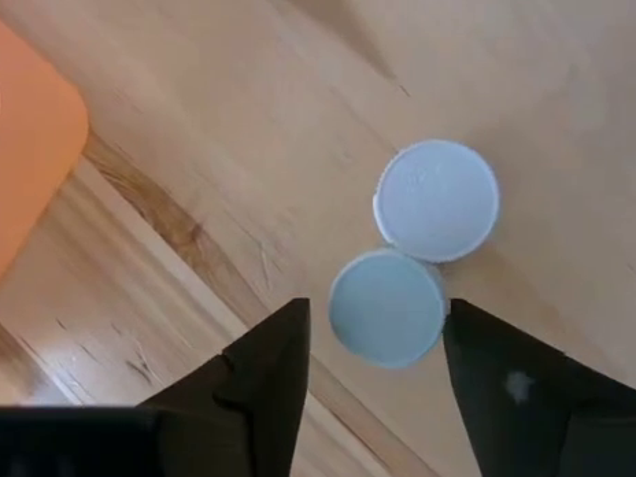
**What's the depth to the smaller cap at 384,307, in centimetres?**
Somewhere near 9.8 cm.

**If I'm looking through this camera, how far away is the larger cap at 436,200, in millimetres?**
96 mm from the camera.

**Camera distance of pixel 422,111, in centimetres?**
15.7 cm from the camera.

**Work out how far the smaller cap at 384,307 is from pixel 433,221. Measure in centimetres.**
The distance is about 2.2 cm.

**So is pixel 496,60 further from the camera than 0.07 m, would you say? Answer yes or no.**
Yes.

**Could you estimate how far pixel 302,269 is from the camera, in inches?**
Estimated at 6.9 in.

